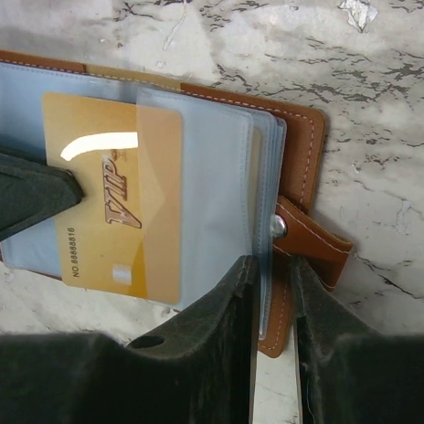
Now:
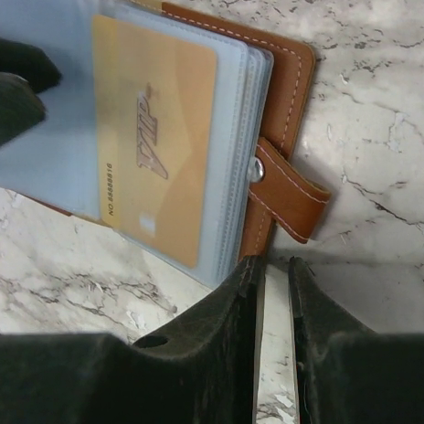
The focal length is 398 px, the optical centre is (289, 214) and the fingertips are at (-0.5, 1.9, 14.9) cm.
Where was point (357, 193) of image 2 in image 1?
[367, 268]
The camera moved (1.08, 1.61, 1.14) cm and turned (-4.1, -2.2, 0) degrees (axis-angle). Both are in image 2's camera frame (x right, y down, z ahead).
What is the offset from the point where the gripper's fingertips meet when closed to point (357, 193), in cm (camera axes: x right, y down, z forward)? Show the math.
Same point in image 1: (367, 268)
Lens distortion: small
Without the rotation = (367, 268) rotated by (4.1, 2.2, 0) degrees = (382, 240)
Disparity in y = 240 - 193 = 47 px
Pixels from centre = 240 - 214 = 26 px
Depth = (focal length · move down - pixels from centre · move ahead) / disparity = (398 · 1.61 - 26 · 1.14) / 47 = (640.78 - 29.64) / 47 = 611.14 / 47 = 13.0 cm
Right of the camera = (x - centre x) · depth / focal length = (357 - 289) · 13.0 / 398 = 2.2 cm
Down from the camera = (y - centre y) · depth / focal length = (193 - 214) · 13.0 / 398 = -0.7 cm
From the fingertips = (right, down, depth) - fingertips = (2.2, -0.7, 13.0) - (-0.5, 1.9, 14.9) = (2.7, -2.6, -1.9) cm
Is that point where the fingertips would close? no
